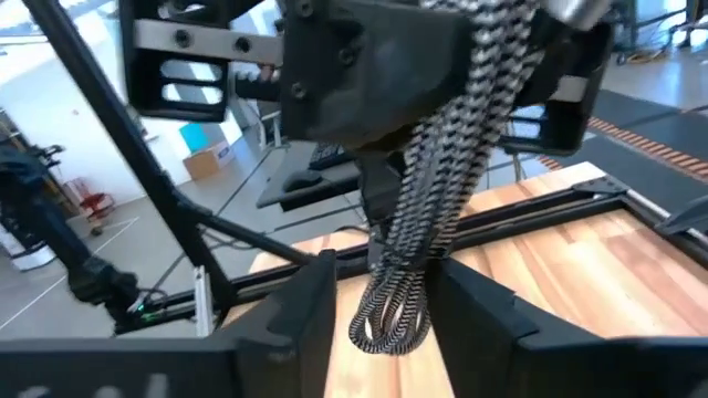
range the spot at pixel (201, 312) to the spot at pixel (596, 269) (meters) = 0.633
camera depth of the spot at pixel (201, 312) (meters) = 0.640
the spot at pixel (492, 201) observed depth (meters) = 0.719
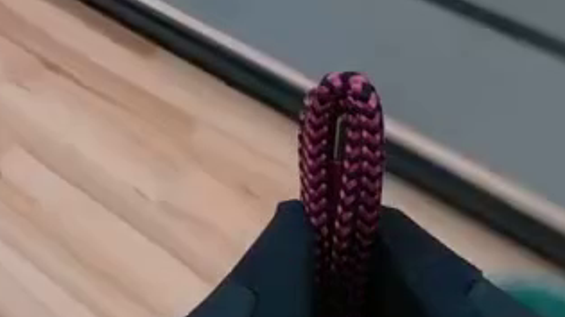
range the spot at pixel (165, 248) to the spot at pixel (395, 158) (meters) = 0.168
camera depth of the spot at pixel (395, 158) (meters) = 0.406
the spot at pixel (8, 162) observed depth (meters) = 0.432
